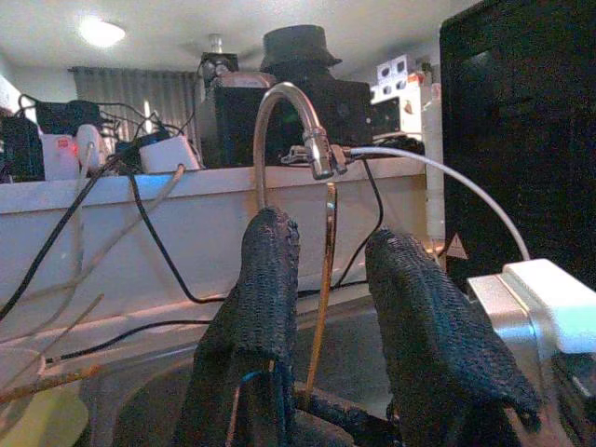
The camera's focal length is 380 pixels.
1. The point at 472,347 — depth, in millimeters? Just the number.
60
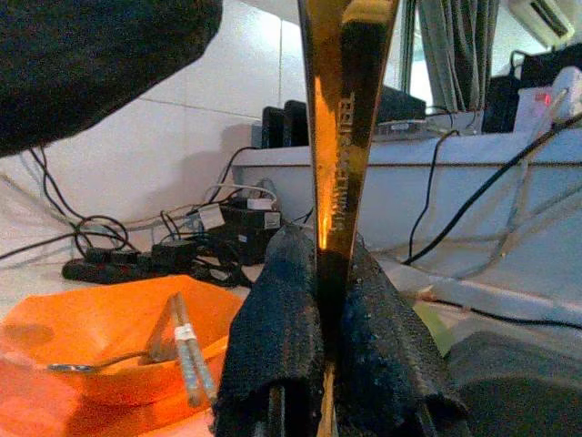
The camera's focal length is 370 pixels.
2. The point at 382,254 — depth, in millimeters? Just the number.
561
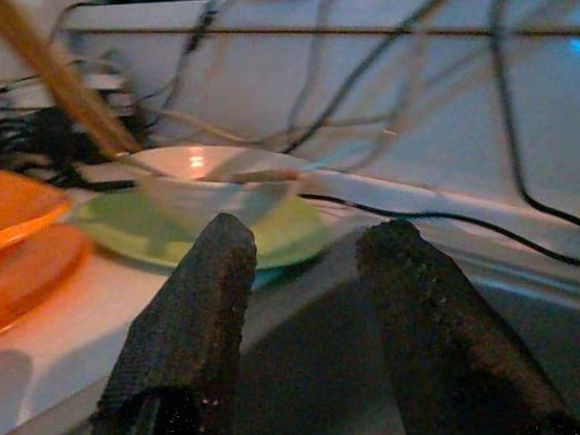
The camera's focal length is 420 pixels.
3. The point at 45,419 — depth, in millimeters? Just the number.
173
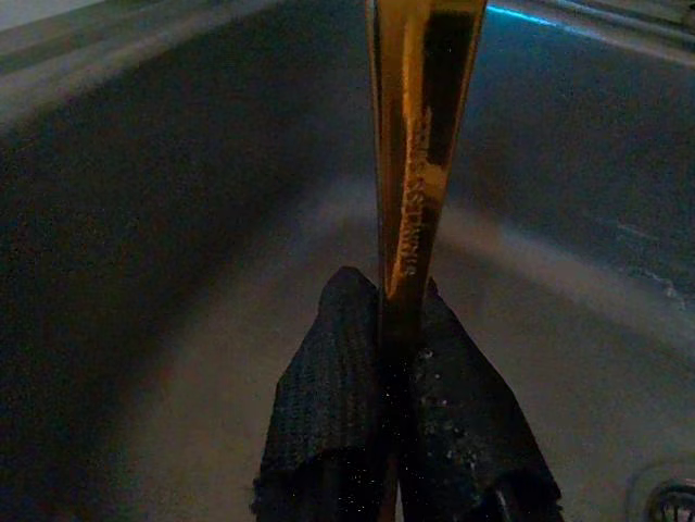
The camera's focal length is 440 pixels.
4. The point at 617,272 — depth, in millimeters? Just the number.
317
